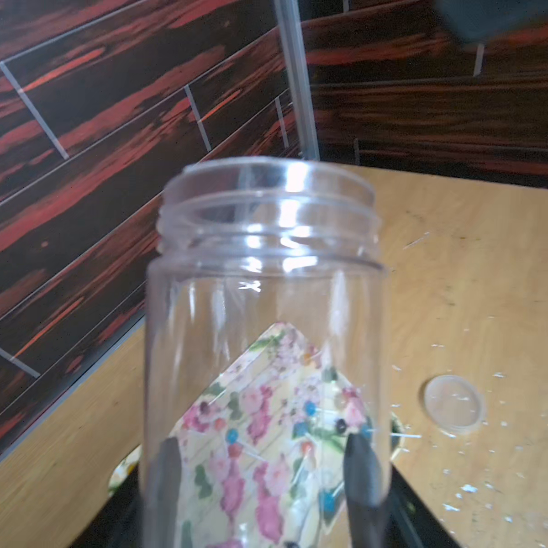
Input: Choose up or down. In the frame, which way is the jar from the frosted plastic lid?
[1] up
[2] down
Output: [1] up
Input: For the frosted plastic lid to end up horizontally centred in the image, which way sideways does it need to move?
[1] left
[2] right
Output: [1] left
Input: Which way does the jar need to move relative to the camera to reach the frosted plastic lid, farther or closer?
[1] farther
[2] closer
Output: [1] farther
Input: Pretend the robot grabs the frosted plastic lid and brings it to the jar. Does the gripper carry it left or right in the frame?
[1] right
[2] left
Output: [2] left
